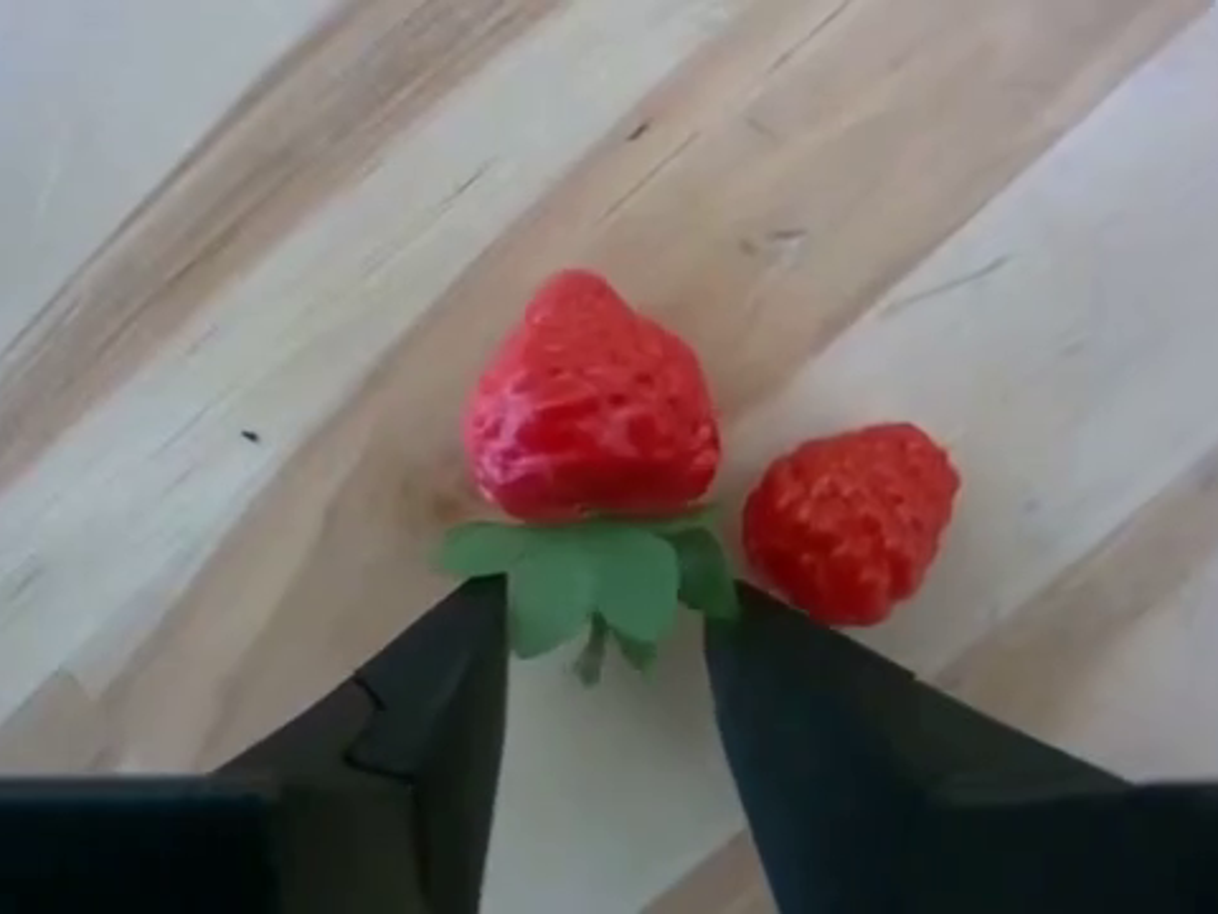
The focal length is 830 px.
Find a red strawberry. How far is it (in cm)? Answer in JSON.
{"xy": [848, 506], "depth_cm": 9.8}
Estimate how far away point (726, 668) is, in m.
0.10
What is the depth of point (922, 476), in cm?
10.1
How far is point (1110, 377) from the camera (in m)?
0.11
